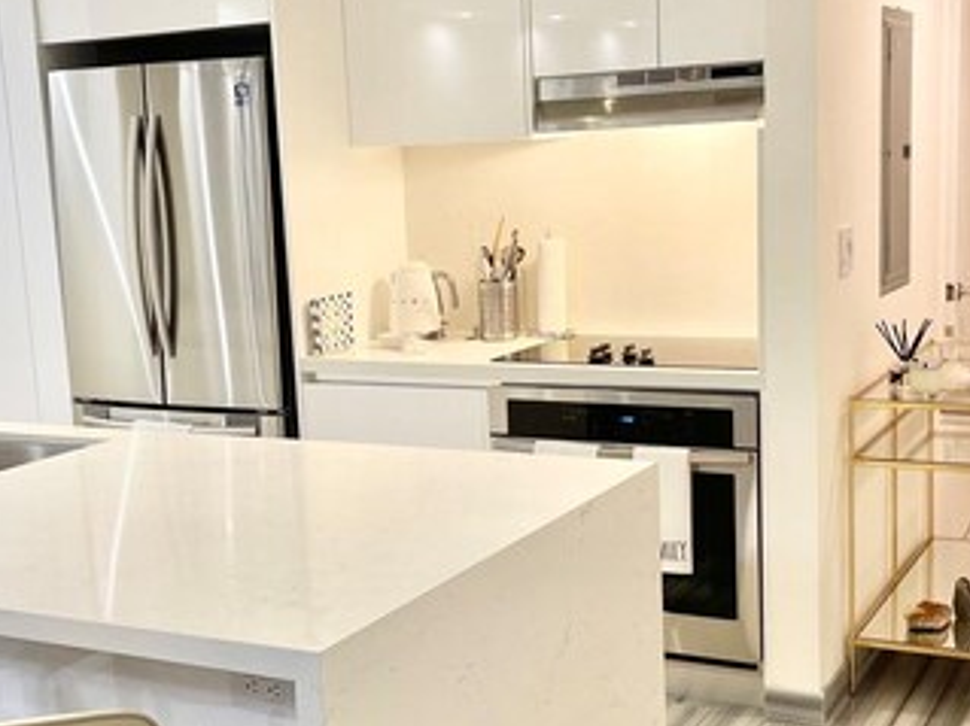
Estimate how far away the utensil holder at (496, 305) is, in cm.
452.3
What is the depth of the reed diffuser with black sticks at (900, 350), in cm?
389.8
